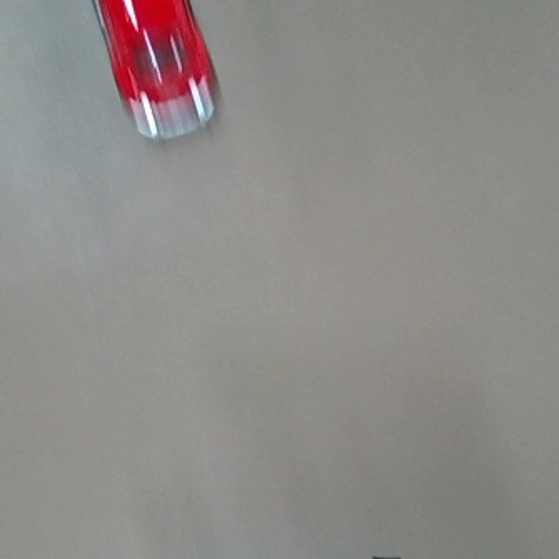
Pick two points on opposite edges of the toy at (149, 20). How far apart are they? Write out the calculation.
Actual span ≈ 4.4 cm
Edges: (104, 35), (192, 8)
Span in the image = √((192 - 104)² + (35 - 8)²) = 92 px
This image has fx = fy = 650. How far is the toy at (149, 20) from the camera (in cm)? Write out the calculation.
Depth = focal length · actual span / span in the image = 650 · 4.4 / 92 = 31.1 cm
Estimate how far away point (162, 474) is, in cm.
33.3
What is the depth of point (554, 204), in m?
0.33
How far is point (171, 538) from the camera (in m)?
0.34
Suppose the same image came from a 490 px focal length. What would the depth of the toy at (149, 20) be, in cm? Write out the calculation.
Depth = focal length · actual span / span in the image = 490 · 4.4 / 92 = 23.4 cm
